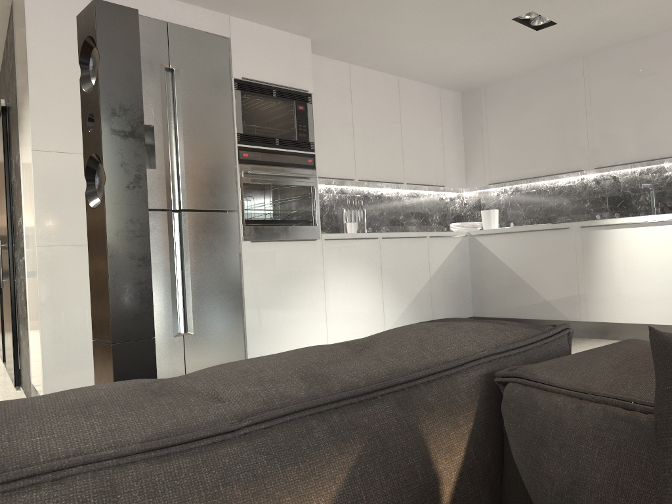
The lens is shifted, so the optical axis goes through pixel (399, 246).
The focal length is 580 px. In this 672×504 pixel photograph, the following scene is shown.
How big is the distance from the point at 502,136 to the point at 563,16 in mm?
1671

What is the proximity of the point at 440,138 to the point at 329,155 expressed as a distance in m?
1.50

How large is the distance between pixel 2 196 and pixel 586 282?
4.69m

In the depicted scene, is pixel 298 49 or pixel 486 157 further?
pixel 486 157

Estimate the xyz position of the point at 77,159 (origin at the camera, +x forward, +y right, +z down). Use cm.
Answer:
(320, -179, -48)

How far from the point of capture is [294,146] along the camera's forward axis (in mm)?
4289

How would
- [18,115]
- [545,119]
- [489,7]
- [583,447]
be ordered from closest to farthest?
[583,447] → [18,115] → [489,7] → [545,119]

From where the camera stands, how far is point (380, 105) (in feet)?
17.4

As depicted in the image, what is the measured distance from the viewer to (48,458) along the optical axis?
0.46 metres

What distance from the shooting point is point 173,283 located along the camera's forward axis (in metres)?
3.56

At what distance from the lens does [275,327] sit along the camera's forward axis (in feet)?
13.4

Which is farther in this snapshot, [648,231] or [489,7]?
[648,231]

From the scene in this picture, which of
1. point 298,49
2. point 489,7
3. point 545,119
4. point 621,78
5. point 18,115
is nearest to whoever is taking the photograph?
point 18,115

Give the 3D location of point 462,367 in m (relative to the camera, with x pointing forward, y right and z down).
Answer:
(0.71, 0.08, 0.15)

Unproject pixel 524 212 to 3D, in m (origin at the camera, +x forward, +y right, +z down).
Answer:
(6.06, 1.31, -0.35)

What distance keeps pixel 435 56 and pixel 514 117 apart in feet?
3.82

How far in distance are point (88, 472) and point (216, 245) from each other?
3.46m

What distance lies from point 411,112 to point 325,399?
5.22 m

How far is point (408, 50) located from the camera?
480 centimetres

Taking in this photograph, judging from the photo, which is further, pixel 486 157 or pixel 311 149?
pixel 486 157

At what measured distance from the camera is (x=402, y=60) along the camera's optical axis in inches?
199

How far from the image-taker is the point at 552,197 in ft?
19.1

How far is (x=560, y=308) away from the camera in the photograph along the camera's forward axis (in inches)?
199
